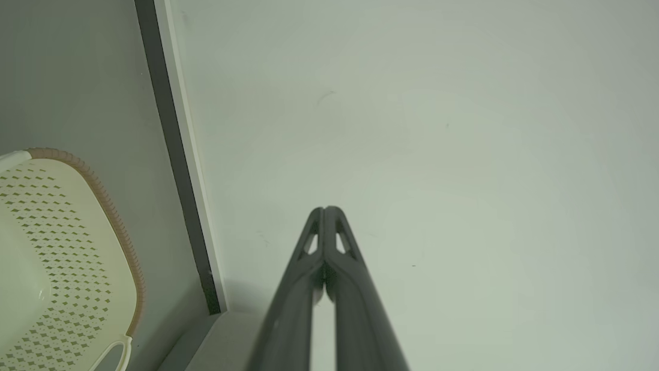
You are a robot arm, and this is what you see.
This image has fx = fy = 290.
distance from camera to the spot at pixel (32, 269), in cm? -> 37.5 cm
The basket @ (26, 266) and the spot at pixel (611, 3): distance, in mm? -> 904 mm
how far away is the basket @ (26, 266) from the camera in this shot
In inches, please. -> 14.6 in
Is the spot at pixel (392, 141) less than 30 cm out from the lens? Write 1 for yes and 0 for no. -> 0
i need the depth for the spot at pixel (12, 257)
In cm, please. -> 35.9 cm
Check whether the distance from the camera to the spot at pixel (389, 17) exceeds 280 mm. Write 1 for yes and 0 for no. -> 1
